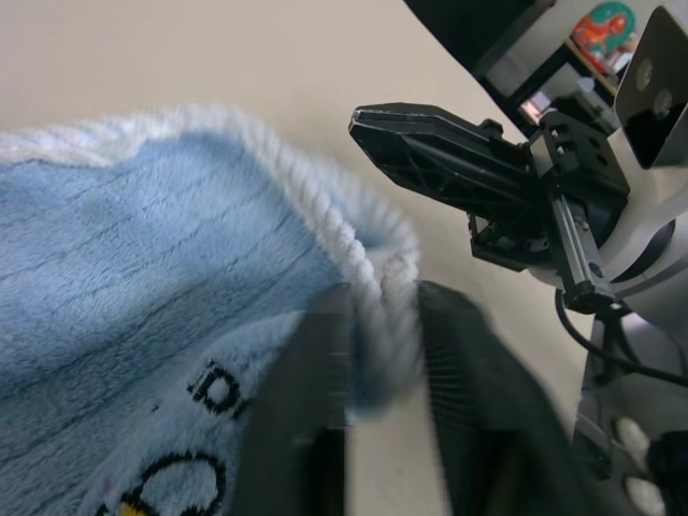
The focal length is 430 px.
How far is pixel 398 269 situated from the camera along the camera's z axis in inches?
4.05

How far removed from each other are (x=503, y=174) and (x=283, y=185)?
3.30 inches

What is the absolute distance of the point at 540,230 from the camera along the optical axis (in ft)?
0.562

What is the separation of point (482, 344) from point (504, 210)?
10.5cm

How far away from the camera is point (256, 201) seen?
0.402ft

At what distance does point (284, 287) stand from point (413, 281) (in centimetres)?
3.5

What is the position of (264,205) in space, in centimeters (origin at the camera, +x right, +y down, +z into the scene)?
(-2.3, -1.6, 12.4)

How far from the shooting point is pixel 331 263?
119 millimetres

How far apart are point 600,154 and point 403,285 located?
11.5cm

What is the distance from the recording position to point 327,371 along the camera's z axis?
0.224 ft

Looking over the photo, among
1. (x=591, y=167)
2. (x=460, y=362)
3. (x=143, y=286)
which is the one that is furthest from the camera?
(x=591, y=167)

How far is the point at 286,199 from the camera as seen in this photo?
5.06 inches

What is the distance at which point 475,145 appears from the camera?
0.157 metres

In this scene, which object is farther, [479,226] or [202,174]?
[479,226]

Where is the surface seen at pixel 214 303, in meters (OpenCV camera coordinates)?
(-0.033, 0.011, 0.109)

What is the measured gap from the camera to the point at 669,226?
0.173m

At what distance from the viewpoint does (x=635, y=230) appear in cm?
15.7

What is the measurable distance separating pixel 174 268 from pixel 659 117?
16.1 cm

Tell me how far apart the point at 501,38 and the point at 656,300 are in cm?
91.0

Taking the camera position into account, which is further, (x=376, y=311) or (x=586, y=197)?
(x=586, y=197)

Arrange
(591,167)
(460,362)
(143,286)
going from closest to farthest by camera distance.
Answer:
(460,362)
(143,286)
(591,167)

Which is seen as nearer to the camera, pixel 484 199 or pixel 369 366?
pixel 369 366

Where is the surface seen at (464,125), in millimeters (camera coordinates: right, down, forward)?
(46, -51, 160)
